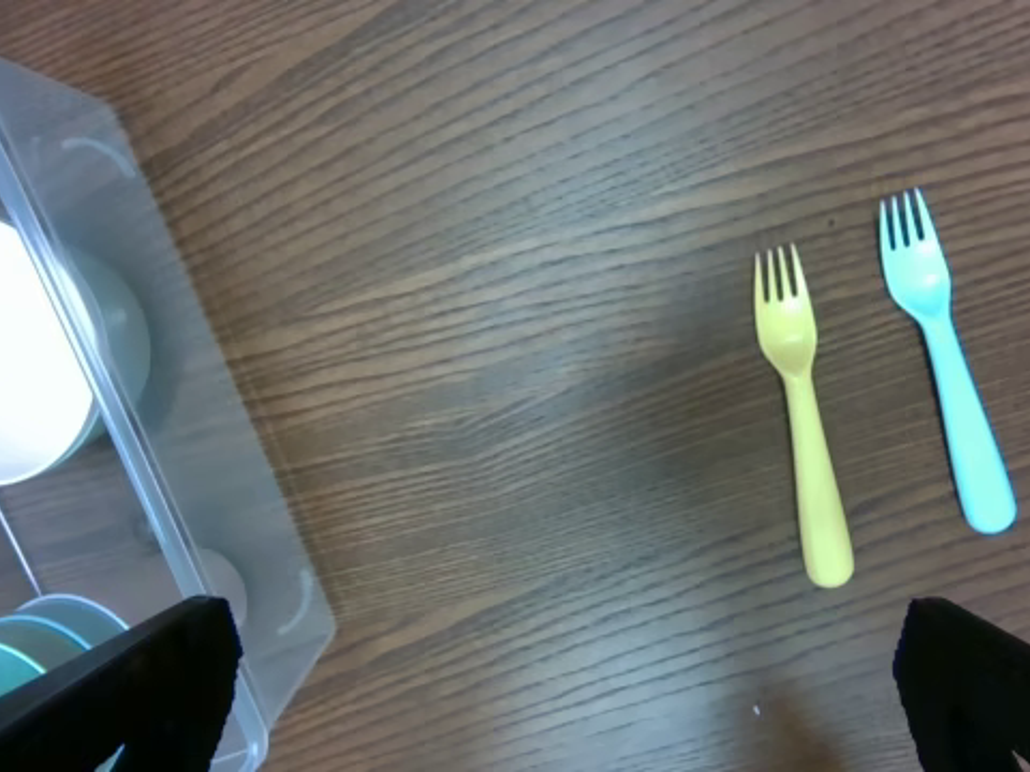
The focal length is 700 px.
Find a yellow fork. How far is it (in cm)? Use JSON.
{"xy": [784, 314], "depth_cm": 30.9}
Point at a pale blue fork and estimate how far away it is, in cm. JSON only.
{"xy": [913, 254], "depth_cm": 29.7}
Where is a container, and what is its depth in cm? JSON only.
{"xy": [1, 146], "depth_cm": 24.4}
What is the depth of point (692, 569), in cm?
33.9
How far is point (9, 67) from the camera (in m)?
0.273
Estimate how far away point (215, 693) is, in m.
0.091
